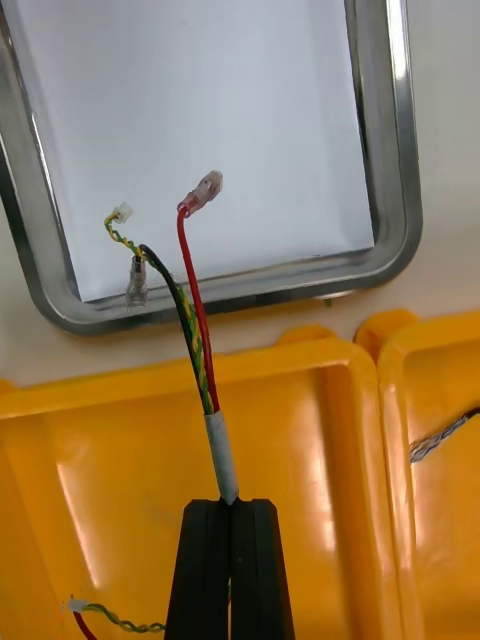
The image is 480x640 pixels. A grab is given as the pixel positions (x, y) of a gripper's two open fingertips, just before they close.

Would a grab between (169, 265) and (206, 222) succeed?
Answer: Yes

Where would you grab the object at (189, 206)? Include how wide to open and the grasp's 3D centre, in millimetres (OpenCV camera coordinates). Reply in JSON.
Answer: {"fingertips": [[146, 225], [225, 254]], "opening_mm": 56, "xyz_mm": [-30, -53, 264]}

